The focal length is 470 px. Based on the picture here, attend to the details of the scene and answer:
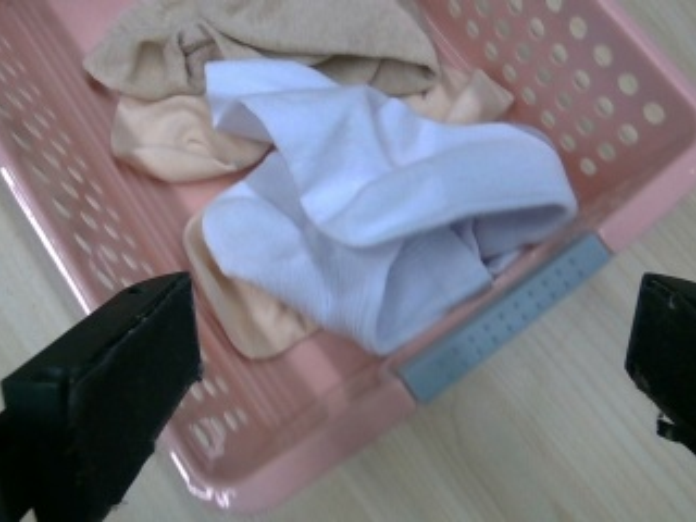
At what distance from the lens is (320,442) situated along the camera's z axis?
13.5 centimetres

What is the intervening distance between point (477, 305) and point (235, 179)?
13.5 cm

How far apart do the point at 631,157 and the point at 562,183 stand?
36mm

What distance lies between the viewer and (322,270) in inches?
7.99

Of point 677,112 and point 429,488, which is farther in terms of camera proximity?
point 429,488

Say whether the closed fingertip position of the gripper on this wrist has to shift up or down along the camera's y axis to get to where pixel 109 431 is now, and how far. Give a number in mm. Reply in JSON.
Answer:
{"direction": "down", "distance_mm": 17}

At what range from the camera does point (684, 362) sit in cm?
7.4

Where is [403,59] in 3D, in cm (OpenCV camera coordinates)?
(2.7, -9.8, 22.8)

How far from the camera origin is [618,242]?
0.15 meters

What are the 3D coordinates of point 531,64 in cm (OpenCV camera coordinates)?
(8.5, -9.1, 21.3)

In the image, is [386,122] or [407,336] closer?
[407,336]

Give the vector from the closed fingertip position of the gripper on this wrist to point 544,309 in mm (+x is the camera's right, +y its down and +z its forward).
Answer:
(47, 9, 33)

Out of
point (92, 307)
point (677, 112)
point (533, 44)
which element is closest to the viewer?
point (92, 307)

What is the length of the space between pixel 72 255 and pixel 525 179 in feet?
0.53

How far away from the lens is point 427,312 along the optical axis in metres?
0.18

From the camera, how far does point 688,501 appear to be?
20.9 centimetres

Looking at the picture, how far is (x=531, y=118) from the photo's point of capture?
0.23 meters

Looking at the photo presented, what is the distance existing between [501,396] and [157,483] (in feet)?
0.52

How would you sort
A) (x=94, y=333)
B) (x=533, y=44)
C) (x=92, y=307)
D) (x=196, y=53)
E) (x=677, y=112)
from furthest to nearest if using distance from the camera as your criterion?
(x=196, y=53) → (x=533, y=44) → (x=677, y=112) → (x=92, y=307) → (x=94, y=333)

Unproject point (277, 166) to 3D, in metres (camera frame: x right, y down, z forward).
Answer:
(-0.032, -0.043, 0.219)

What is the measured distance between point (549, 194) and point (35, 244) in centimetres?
23.5

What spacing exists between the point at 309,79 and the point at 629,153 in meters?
0.14

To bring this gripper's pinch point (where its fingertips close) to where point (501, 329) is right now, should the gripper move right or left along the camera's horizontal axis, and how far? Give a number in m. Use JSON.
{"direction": "right", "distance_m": 0.033}

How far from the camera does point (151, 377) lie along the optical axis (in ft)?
0.25

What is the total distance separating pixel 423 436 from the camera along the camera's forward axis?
0.706ft

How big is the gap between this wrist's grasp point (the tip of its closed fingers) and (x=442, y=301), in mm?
74
